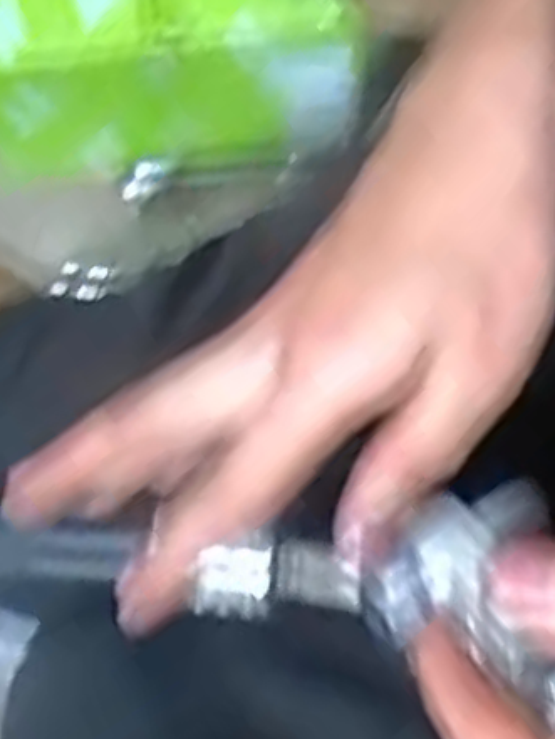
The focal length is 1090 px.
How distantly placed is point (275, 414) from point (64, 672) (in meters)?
0.11

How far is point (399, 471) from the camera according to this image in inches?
10.66

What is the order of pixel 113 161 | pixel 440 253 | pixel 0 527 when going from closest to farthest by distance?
pixel 440 253
pixel 0 527
pixel 113 161

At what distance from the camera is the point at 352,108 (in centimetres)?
83.6

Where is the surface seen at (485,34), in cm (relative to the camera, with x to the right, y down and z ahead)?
(5.9, -9.5, 30.3)

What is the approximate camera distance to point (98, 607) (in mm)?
330

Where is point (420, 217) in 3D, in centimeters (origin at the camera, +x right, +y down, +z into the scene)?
(3.5, -3.8, 26.8)

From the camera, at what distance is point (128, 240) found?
88.2 cm

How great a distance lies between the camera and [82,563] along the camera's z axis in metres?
0.31

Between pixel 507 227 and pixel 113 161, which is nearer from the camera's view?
pixel 507 227

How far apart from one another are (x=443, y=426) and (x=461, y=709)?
0.07 metres

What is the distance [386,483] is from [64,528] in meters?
0.10

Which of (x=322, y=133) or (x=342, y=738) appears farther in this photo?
(x=322, y=133)

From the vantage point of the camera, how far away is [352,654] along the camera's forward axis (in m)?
0.32

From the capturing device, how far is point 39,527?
0.30 m

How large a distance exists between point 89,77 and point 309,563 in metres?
0.54

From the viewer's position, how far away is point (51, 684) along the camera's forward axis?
0.32m

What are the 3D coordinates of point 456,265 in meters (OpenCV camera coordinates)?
(0.044, -0.025, 0.264)

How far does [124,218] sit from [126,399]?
1.982ft

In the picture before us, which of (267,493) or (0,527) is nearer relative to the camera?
(267,493)

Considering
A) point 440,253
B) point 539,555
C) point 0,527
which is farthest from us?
point 0,527

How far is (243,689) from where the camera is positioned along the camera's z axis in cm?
31.5

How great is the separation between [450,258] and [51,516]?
0.13 metres
